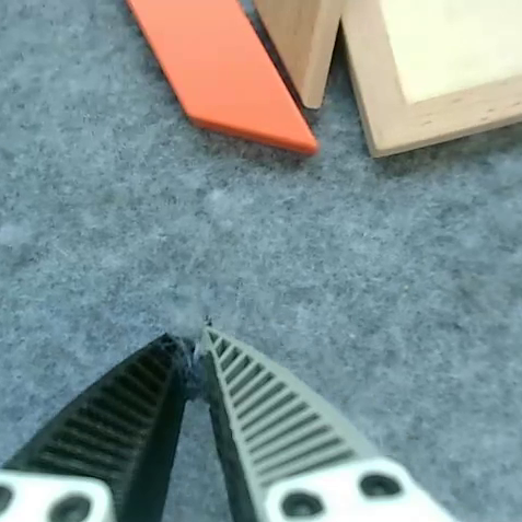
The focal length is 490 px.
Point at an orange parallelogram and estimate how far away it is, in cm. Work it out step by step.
Position in the image: (229, 87)
Opposite edges: (179, 99), (265, 51)
Span in pixels = √((265 − 179)² + (99 − 51)²) = 98 px
Actual span ≈ 2.5 cm
Distance from the camera = focal length × actual span ÷ span in pixels = 490 × 2.5 ÷ 98 = 12.5 cm
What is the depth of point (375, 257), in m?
0.128
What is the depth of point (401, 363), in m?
0.126
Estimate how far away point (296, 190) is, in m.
0.133
